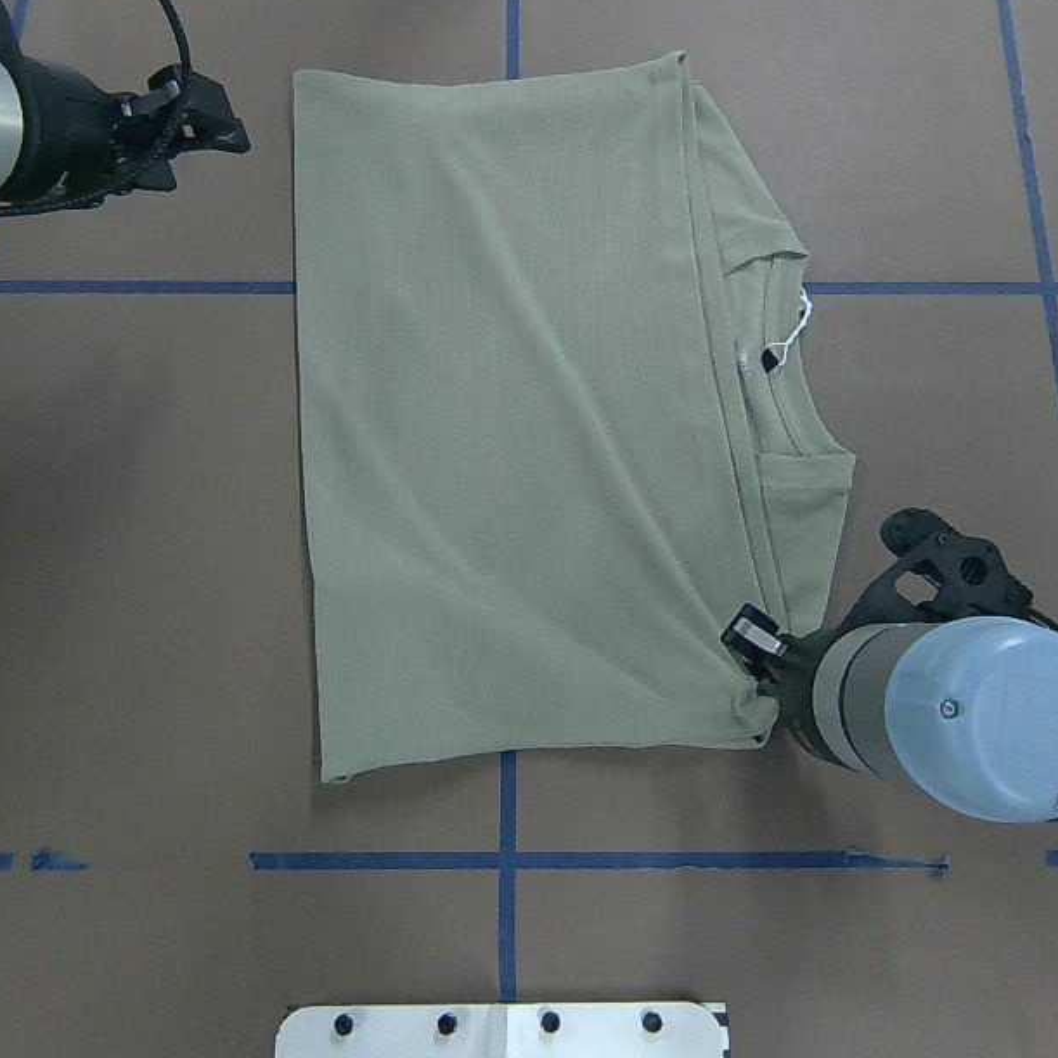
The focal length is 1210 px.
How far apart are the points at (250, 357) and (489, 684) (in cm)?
30.1
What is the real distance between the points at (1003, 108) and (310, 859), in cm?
75.9
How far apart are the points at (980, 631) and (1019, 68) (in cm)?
65.8
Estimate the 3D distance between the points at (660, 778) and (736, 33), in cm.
58.9
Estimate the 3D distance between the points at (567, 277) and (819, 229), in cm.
19.9
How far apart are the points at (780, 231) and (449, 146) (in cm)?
25.6
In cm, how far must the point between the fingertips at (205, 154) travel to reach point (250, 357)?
16.7
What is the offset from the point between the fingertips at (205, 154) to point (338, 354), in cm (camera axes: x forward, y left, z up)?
9.6, -6.8, -12.0
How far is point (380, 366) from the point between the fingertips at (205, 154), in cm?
18.9
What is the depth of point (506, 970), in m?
0.73
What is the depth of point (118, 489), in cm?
84.0
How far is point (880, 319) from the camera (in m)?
0.90
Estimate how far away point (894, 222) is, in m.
0.93
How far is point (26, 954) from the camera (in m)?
0.73
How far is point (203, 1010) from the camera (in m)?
0.73
